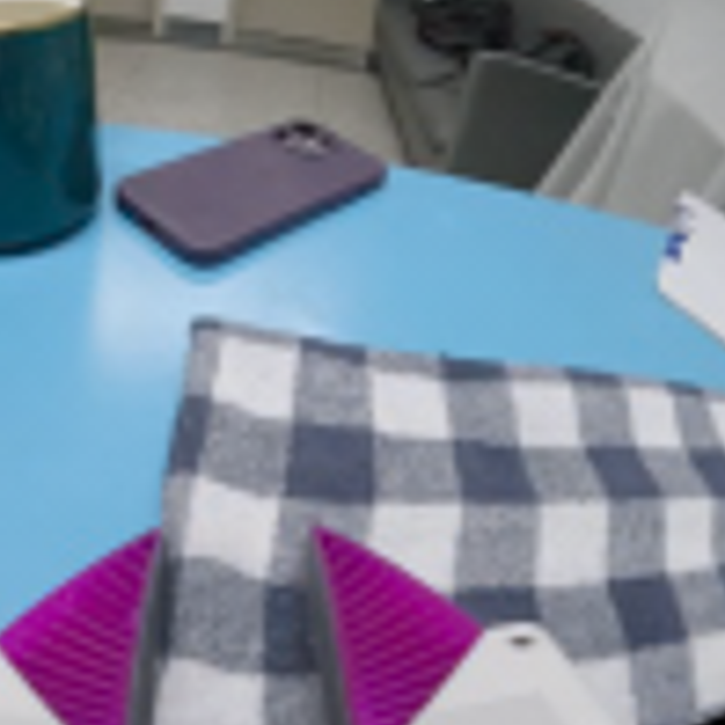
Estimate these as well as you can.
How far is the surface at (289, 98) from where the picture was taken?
2782 mm
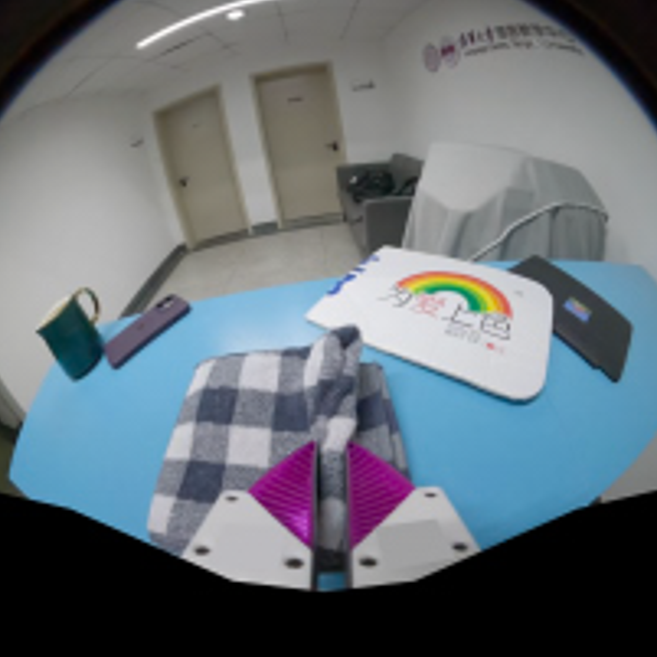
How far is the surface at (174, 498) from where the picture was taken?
154 mm
